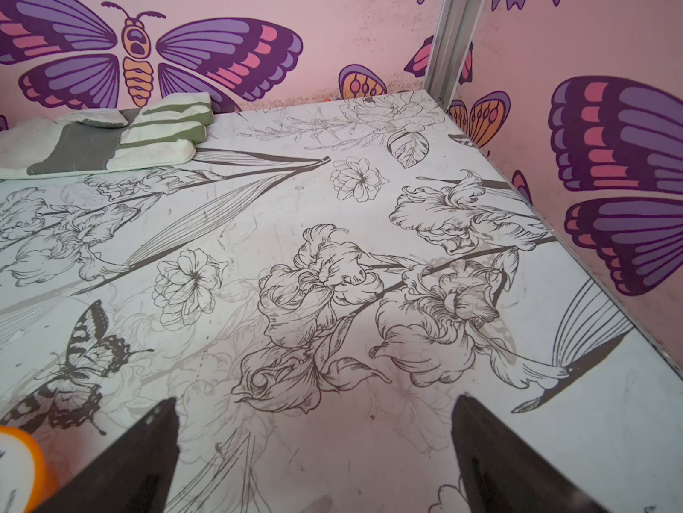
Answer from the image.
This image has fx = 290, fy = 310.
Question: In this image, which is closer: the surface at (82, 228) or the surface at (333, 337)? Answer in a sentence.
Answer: Of the surface at (82, 228) and the surface at (333, 337), nearest the camera position is the surface at (333, 337).

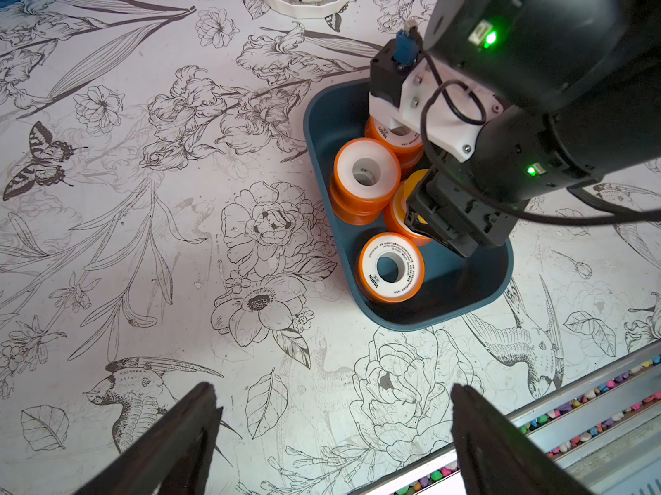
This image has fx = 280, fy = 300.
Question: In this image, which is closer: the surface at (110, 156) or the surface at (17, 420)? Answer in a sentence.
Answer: Of the surface at (110, 156) and the surface at (17, 420), nearest the camera position is the surface at (17, 420).

